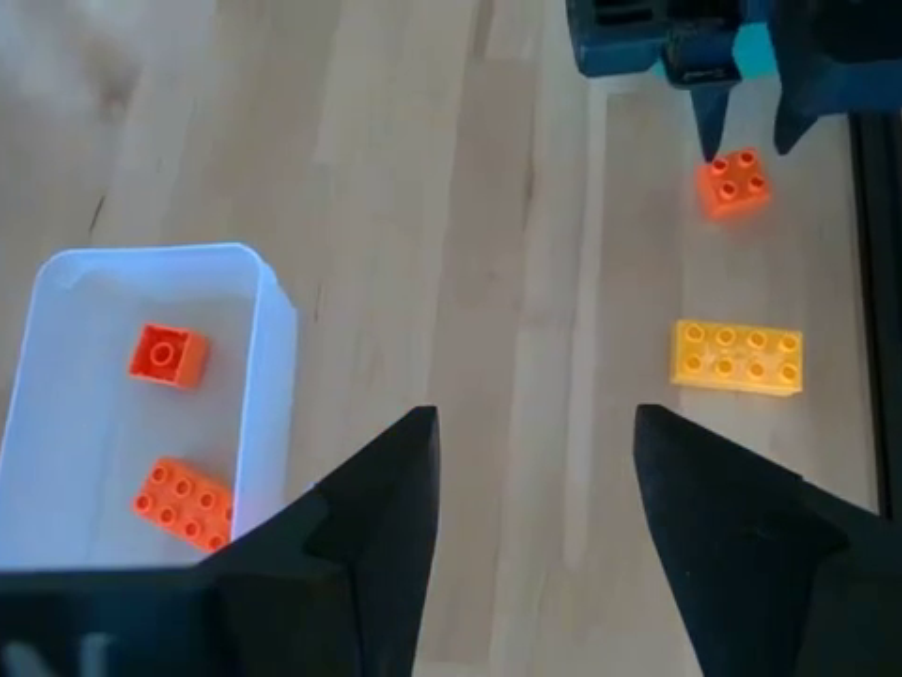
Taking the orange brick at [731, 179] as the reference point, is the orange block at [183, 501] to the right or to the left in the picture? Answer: left
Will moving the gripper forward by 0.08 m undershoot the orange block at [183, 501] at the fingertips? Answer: yep
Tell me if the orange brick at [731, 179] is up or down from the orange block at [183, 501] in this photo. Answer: up
